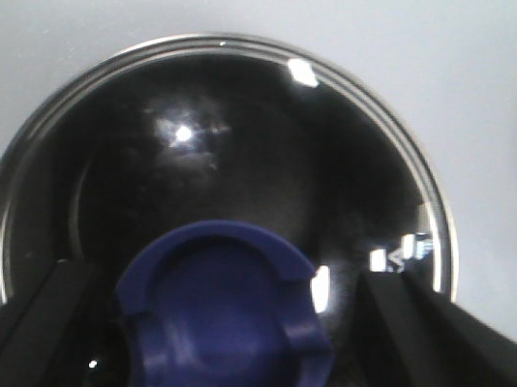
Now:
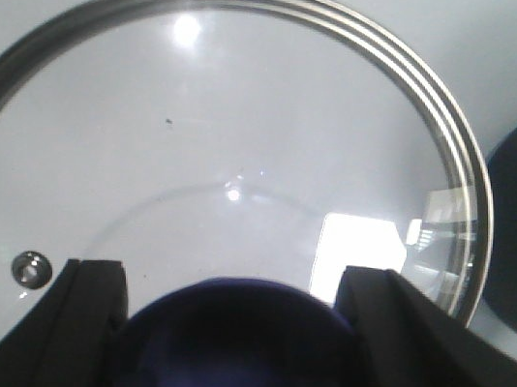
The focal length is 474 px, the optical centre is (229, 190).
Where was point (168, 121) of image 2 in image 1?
out of view
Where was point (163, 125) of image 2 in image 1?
out of view
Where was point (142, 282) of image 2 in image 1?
out of view
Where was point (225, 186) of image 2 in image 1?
out of view
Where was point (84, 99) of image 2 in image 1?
out of view
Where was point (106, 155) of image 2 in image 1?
out of view
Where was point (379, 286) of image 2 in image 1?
on the gripper
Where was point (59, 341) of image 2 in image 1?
on the gripper
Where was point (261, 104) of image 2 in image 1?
out of view
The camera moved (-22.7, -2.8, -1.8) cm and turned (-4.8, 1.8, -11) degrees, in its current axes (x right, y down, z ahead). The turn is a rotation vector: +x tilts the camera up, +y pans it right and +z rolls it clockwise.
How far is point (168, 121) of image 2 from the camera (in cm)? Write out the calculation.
Same point in image 1: out of view, so can't triangulate
Depth by eye ≈ 25.7 cm
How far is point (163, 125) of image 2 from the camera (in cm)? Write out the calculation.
Same point in image 1: out of view, so can't triangulate
Depth by eye ≈ 25.7 cm
